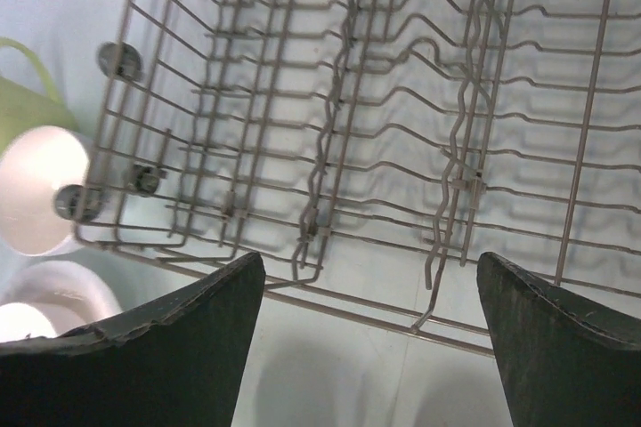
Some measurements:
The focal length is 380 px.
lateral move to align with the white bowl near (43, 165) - left by 31.8cm
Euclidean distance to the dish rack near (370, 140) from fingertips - 20.1cm
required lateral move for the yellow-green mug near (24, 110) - left
